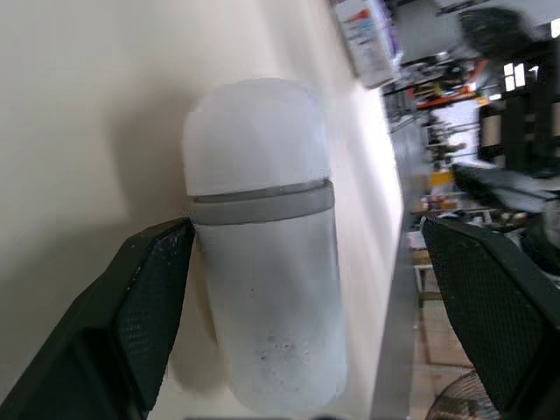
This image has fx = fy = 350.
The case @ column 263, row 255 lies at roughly 0.09 m from the camera.
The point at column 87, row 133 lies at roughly 0.09 m from the camera.
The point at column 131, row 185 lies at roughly 0.10 m from the camera.
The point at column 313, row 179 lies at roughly 0.09 m from the camera.
